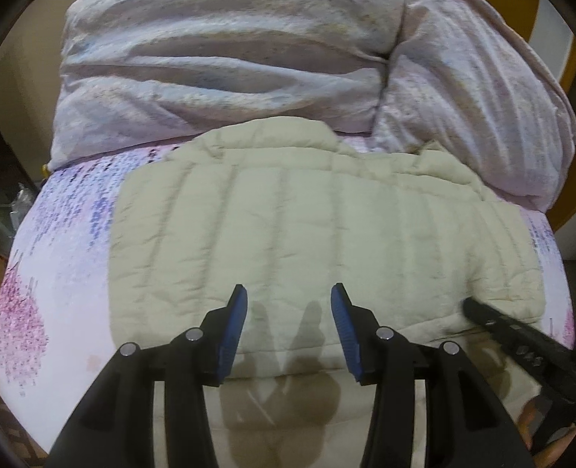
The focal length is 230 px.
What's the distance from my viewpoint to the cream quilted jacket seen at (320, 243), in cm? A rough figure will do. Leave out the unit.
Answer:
18
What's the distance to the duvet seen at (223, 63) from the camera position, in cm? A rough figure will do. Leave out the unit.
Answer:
22
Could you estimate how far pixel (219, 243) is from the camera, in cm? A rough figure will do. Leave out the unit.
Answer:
18
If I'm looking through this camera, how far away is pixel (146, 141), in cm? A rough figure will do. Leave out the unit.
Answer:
28
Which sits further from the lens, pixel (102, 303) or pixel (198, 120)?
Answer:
pixel (198, 120)
